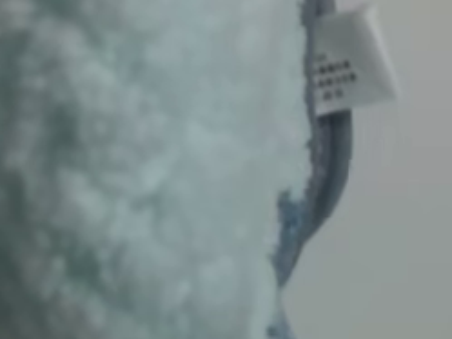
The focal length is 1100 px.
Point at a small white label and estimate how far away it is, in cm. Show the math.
Location: (347, 58)
Edge pixels: (333, 13), (358, 106)
Size in the image = sqrt((358 - 333)^2 + (106 - 13)^2) = 96 px
Actual size: about 2.0 cm
Depth = focal length * actual size / size in the image = 1100 * 2.0 / 96 = 22.9 cm
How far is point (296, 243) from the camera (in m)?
0.23
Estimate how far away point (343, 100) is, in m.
0.22
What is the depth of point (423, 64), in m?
0.25
